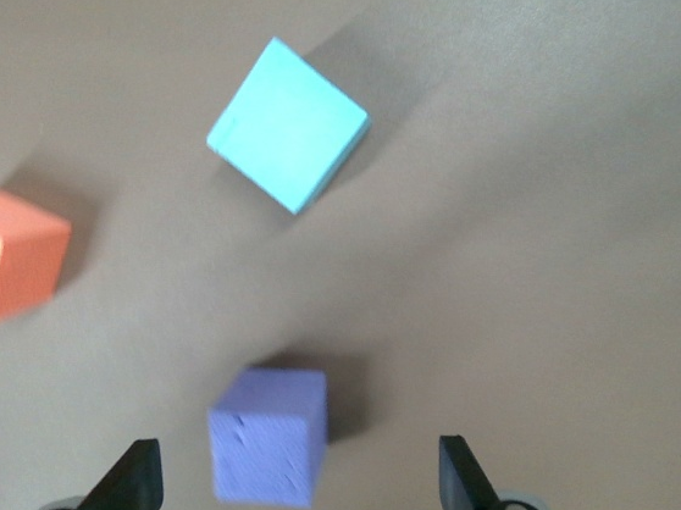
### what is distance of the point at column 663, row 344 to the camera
Approximately 29.0 cm.

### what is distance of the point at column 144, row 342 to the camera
Approximately 33.6 cm.

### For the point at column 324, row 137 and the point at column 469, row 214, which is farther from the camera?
The point at column 469, row 214.

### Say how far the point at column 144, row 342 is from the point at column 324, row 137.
Approximately 20.7 cm.

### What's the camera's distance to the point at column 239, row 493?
Approximately 27.9 cm.

